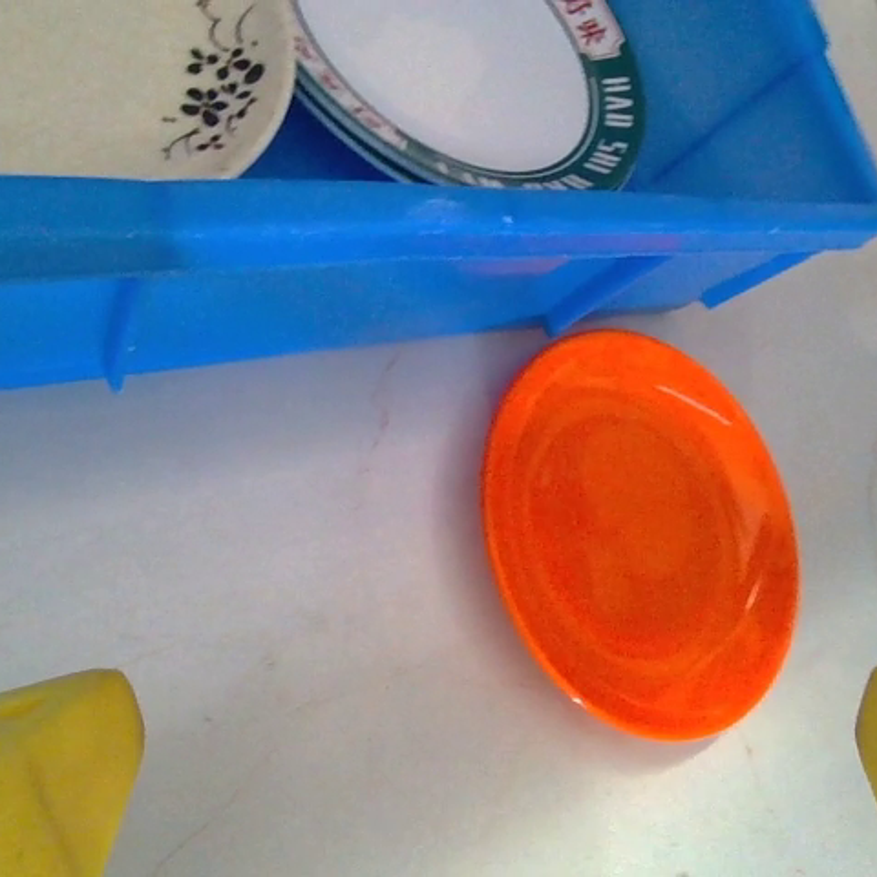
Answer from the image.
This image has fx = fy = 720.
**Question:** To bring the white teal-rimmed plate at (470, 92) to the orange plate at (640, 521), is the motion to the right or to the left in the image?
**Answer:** right

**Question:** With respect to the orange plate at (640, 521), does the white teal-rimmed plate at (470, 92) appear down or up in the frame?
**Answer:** up

